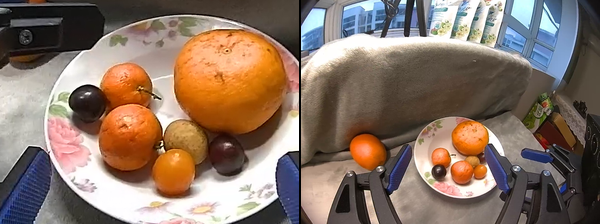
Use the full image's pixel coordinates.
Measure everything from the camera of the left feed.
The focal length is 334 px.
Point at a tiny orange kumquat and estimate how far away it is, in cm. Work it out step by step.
Position in the image: (174, 171)
Edge pixels: (151, 173), (195, 173)
Size in the image = 195 - 151 = 44 px
Real size: about 2.4 cm
Distance from the camera = focal length * real size / size in the image = 334 * 2.4 / 44 = 18.2 cm
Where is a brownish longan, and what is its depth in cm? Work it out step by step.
Position in the image: (185, 140)
Edge pixels: (165, 128), (208, 150)
Size in the image = sqrt((208 - 165)^2 + (150 - 128)^2) = 48 px
Real size: about 2.9 cm
Distance from the camera = focal length * real size / size in the image = 334 * 2.9 / 48 = 20.2 cm
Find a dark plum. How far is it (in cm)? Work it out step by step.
Position in the image: (87, 103)
Edge pixels: (73, 111), (104, 95)
Size in the image = sqrt((104 - 73)^2 + (111 - 95)^2) = 35 px
Real size: about 2.3 cm
Distance from the camera = focal length * real size / size in the image = 334 * 2.3 / 35 = 21.9 cm
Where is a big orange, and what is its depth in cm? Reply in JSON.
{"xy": [229, 79], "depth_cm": 18.4}
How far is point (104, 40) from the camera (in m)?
0.264
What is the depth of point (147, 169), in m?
0.199
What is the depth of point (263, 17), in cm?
24.7
